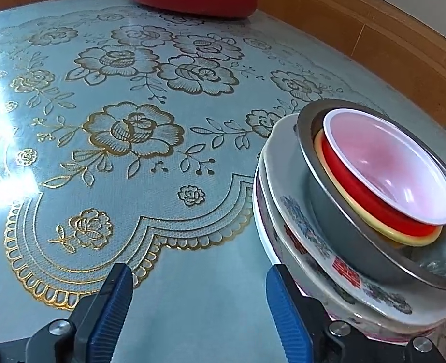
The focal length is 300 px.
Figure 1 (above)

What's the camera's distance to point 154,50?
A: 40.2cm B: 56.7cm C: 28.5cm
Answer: A
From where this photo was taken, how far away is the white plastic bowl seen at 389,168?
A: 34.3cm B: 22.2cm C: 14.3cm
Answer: B
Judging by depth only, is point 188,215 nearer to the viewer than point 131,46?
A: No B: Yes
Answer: B
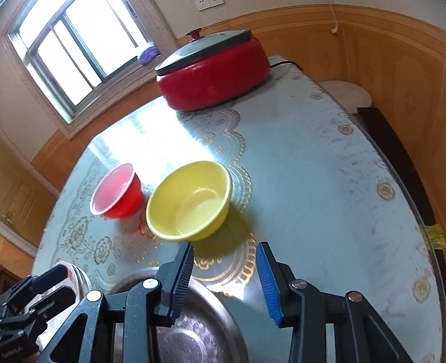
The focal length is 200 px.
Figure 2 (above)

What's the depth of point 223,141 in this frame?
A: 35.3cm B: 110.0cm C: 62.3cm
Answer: A
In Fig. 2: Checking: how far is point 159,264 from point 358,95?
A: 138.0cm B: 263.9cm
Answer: A
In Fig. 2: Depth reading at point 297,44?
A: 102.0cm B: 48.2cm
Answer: A
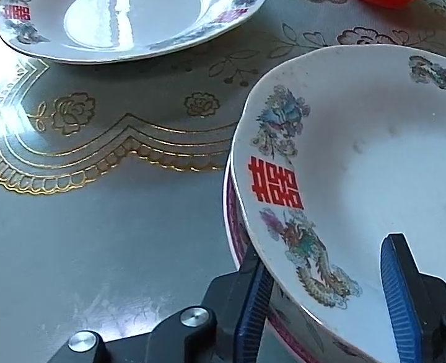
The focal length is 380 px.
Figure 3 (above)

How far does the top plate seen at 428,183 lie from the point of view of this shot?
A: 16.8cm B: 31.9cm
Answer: A
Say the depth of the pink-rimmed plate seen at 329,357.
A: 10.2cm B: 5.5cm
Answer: A
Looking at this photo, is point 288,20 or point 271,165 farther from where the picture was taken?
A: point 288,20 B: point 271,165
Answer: A
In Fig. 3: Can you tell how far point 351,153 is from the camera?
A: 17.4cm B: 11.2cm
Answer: A
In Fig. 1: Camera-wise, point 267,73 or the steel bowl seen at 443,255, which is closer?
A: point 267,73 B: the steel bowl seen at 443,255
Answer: B
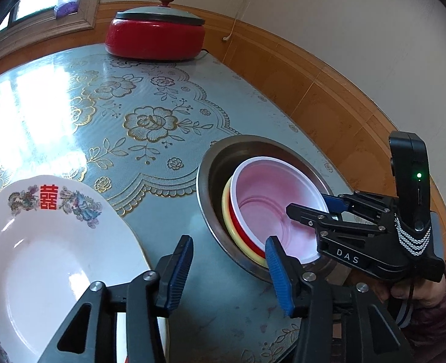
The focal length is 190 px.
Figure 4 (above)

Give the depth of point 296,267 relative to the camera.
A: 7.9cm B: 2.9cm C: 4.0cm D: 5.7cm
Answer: A
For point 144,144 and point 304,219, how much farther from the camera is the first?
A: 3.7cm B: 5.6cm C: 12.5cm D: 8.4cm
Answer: B
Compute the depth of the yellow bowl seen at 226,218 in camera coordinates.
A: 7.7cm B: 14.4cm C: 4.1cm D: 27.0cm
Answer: B
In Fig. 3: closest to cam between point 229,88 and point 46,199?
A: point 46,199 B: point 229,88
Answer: A
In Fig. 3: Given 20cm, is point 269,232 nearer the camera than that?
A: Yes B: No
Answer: A
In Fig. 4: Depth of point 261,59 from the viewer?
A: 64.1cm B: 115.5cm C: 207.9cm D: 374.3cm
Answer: B
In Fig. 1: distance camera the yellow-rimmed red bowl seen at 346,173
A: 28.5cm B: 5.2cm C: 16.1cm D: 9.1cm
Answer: C
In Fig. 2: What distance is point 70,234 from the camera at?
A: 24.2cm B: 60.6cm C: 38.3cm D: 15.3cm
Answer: C
